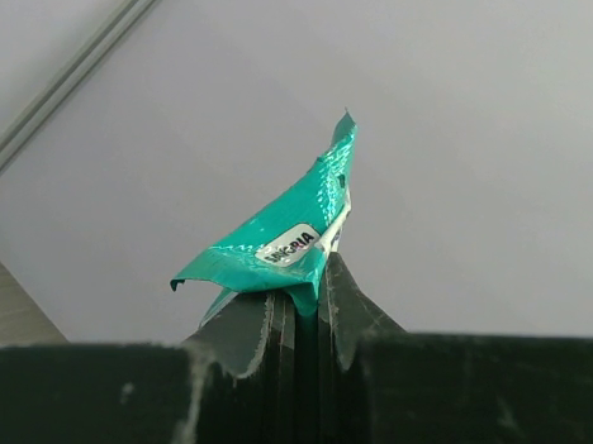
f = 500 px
pixel (x=530, y=318) camera distance: 66.7 cm
pixel (x=299, y=299)/pixel (x=437, y=137) farther from lens: Pixel (x=437, y=137)
estimated 3D distance, pixel (x=302, y=401) to pixel (x=186, y=323): 69.7 cm
